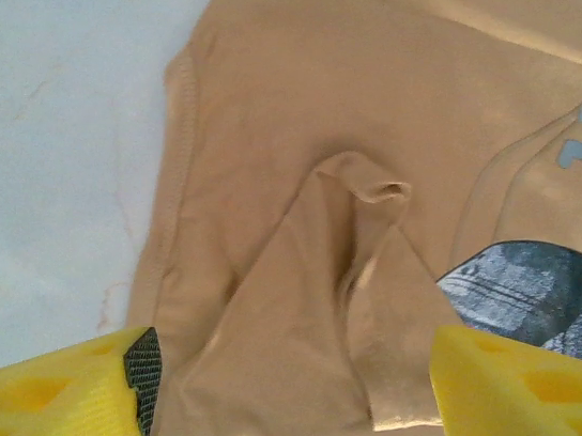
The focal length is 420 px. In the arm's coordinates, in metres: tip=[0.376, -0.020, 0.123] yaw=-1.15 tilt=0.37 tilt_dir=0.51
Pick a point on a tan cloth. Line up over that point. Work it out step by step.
Tan cloth: at (454, 66)
Going straight down, the gripper lands at: (301, 246)
Offset right in the image ~ 0.069 m
Offset up in the image ~ 0.081 m
Image right, in the arm's axes = (cos(yaw), sin(yaw)) = (cos(-1.15), sin(-1.15)) = (0.408, -0.913)
Image up, in the arm's axes = (-sin(yaw), cos(yaw)) = (0.913, 0.408)
Move = offset right * image right + offset up * image up = 0.069 * (0.408, -0.913) + 0.081 * (0.913, 0.408) = (0.102, -0.030) m
New position = tip + move = (0.376, -0.020) + (0.102, -0.030) = (0.478, -0.050) m
Length of the move = sqrt(0.102**2 + (-0.030)**2) = 0.106 m
Already lined up (within 0.02 m)? 0.106 >= 0.02, so no
